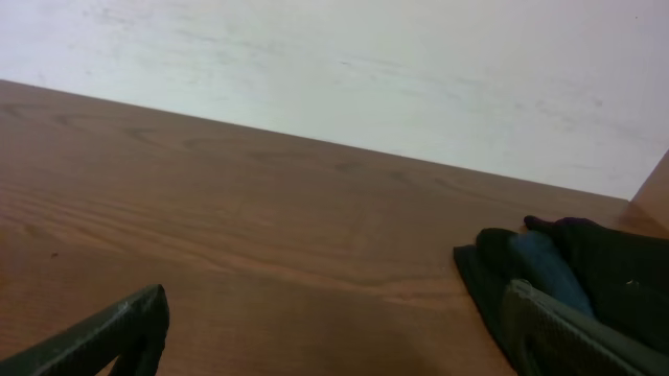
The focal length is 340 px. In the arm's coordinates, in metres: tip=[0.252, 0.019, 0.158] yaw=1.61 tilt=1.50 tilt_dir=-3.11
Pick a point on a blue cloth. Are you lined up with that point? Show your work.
Blue cloth: at (545, 266)
Spot straight below the gripper: below the image
Offset right in the image ≈ 0.259 m
Offset up in the image ≈ 0.219 m
Image right, in the arm's axes = (cos(yaw), sin(yaw)) = (cos(1.61), sin(1.61)) = (-0.039, 0.999)
Image up, in the arm's axes = (-sin(yaw), cos(yaw)) = (-0.999, -0.039)
Move = offset right * image right + offset up * image up = 0.259 * (-0.039, 0.999) + 0.219 * (-0.999, -0.039) = (-0.229, 0.250) m
Target = tip + move = (0.252, 0.019) + (-0.229, 0.250) = (0.023, 0.269) m
Distance to move = sqrt((-0.229)^2 + 0.250^2) = 0.339 m
Lined up (within 0.02 m)? 0.339 >= 0.02, so no
